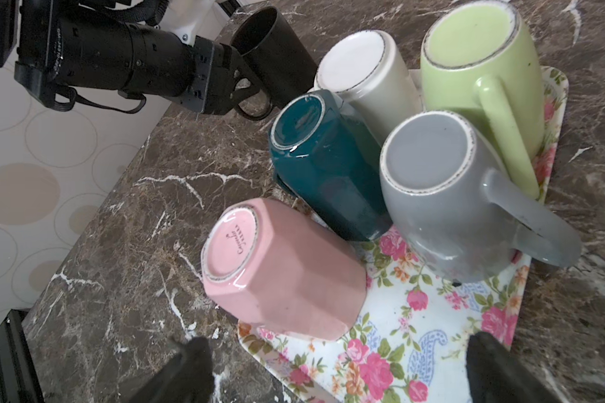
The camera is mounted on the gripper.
In a re-render with exponential distance fog, which would show stronger contrast, the black mug at 264,41 or the green mug at 481,76?
(a) the green mug (b) the black mug
=> (a) the green mug
To shift a zoomed-in viewing window from the green mug at 481,76 over to the black mug at 264,41, would the window move left or right?
(a) left (b) right
=> (a) left
Which side edge of the image, left or right, would the green mug at 481,76 reach if pushed sideways along the longest route out?
(a) right (b) left
=> (b) left
